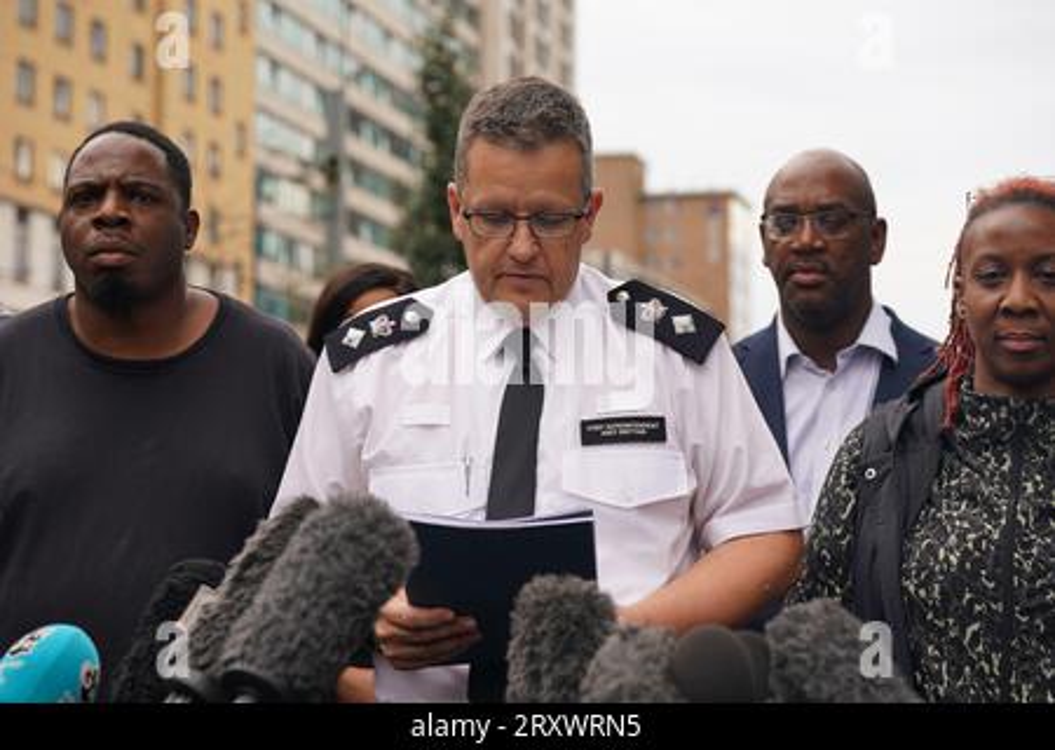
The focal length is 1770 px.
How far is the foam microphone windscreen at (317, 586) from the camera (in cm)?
194.5
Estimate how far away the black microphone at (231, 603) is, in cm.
213.9
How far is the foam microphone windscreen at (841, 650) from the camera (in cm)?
188.5
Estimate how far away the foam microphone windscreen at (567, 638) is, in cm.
200.5
